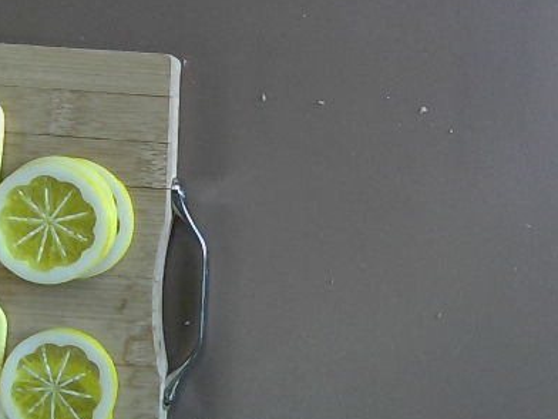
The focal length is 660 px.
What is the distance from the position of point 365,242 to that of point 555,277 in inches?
3.94

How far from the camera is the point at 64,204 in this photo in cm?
31.6

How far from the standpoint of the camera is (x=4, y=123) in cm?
32.5

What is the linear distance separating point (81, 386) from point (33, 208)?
9.0 cm

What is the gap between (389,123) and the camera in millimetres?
331

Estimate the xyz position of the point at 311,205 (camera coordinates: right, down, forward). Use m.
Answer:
(0.016, -0.002, 0.337)

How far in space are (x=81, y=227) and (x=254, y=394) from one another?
0.123 metres

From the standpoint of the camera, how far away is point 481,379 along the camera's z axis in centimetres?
33.9

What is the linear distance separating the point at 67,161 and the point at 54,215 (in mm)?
26

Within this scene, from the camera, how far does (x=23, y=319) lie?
1.094 feet

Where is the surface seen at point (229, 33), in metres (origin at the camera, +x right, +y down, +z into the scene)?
(-0.024, -0.088, 0.332)

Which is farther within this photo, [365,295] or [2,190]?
[365,295]

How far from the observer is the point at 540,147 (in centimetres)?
32.8

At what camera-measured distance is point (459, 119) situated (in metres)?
0.329

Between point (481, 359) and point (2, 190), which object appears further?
point (481, 359)

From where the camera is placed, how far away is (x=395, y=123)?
331mm

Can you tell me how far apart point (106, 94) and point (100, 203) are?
5.3cm

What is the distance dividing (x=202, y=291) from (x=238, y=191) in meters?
0.055

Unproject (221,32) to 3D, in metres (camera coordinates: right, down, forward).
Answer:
(-0.029, -0.089, 0.332)

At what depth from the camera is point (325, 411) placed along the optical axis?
345 millimetres
